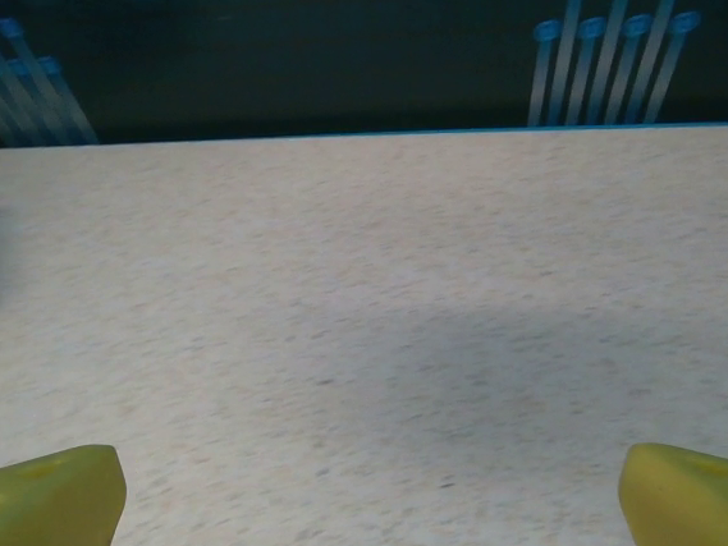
The actual distance between the spot at pixel column 559, row 253 and the spot at pixel column 529, row 389 is close to 12 cm.
The estimated depth of the spot at pixel column 463, row 17 from the camera is 45 cm.
The spot at pixel column 463, row 17 lies at a distance from the spot at pixel column 200, row 4 of about 24 cm.
The distance between the camera and the spot at pixel column 529, row 389 comes out to 32 cm.
The z-distance from the camera to the spot at pixel column 42, row 186 is 53 cm.
